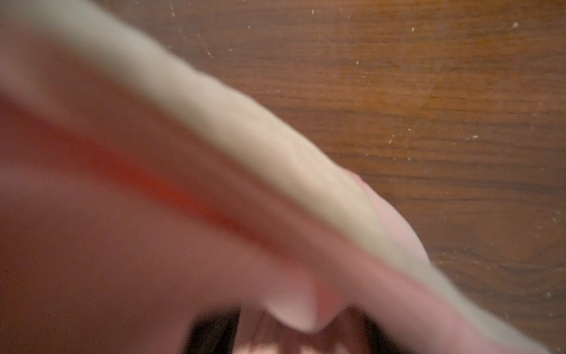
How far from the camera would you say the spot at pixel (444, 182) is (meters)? 0.106
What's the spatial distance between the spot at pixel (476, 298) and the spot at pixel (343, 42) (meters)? 0.147
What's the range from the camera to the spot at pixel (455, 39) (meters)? 0.112
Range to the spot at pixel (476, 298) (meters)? 0.102
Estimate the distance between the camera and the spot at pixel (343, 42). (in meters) 0.115
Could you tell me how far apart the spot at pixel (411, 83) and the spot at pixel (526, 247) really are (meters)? 0.099
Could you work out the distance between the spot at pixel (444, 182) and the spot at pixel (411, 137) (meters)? 0.028
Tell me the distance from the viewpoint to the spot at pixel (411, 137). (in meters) 0.109
